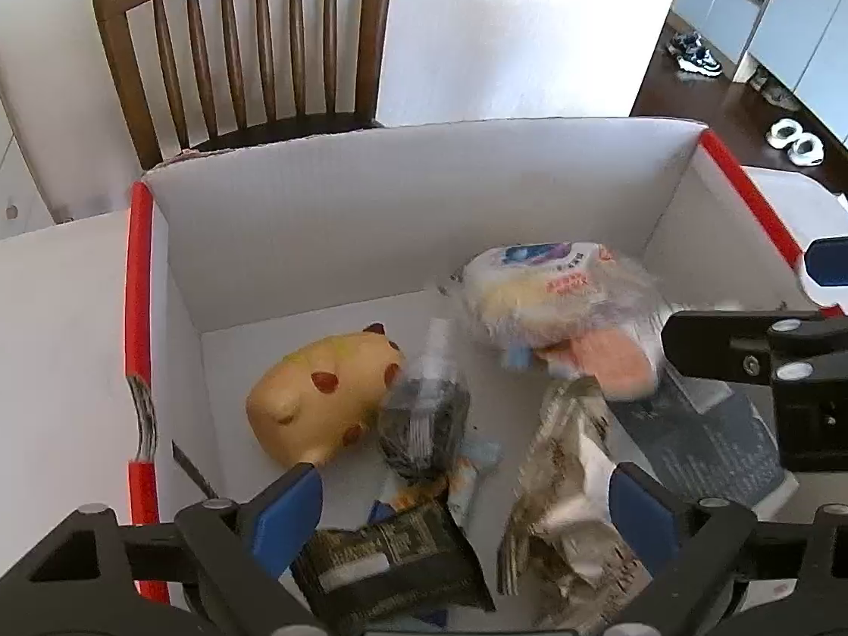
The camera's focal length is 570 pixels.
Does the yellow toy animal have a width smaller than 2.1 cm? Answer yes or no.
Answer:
no
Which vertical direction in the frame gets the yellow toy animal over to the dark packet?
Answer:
down
